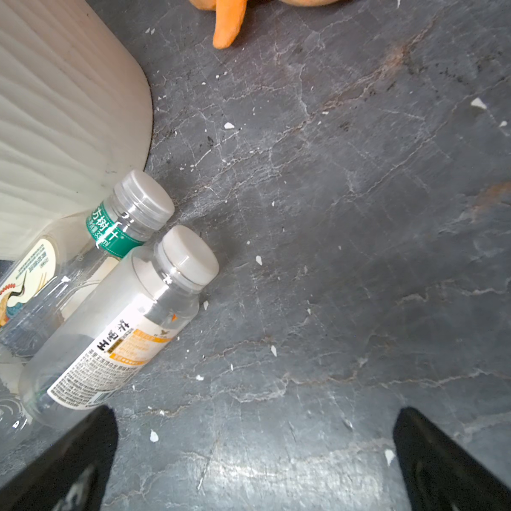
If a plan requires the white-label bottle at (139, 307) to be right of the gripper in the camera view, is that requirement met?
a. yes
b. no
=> b. no
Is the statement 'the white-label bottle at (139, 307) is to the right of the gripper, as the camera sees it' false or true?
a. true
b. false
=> b. false
